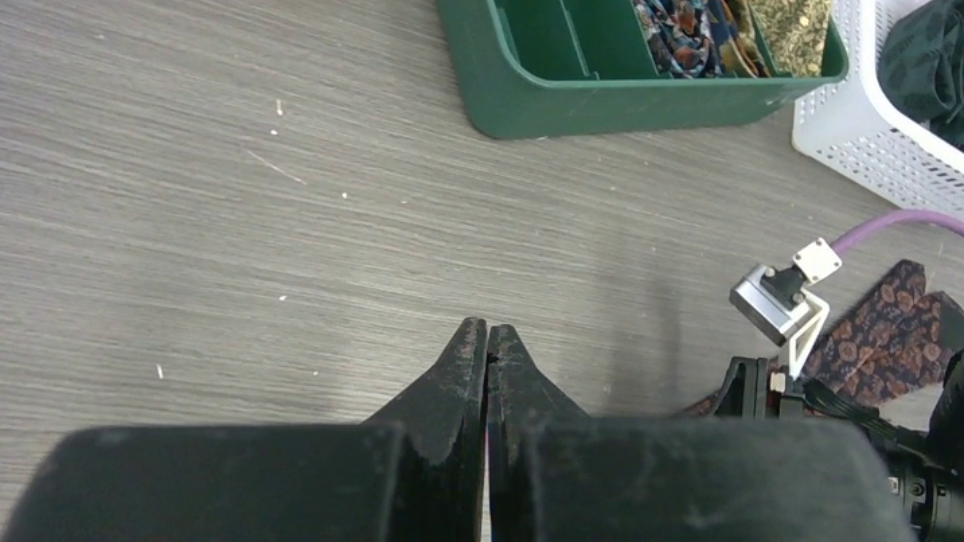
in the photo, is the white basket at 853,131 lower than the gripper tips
no
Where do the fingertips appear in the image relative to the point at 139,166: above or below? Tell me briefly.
The fingertips appear below the point at 139,166 in the image.
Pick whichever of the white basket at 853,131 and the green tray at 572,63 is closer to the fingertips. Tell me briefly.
closer: the green tray
